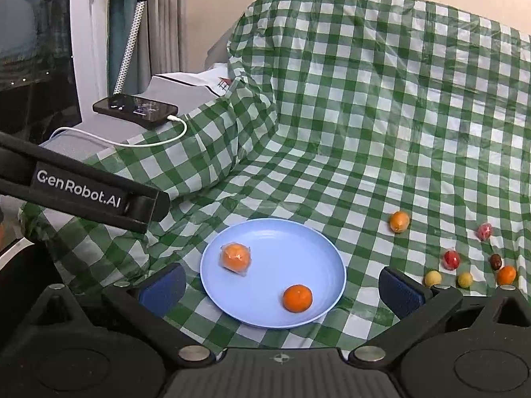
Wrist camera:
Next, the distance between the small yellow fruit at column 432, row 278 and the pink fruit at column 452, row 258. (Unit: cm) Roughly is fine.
6

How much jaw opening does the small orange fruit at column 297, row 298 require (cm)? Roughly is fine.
4

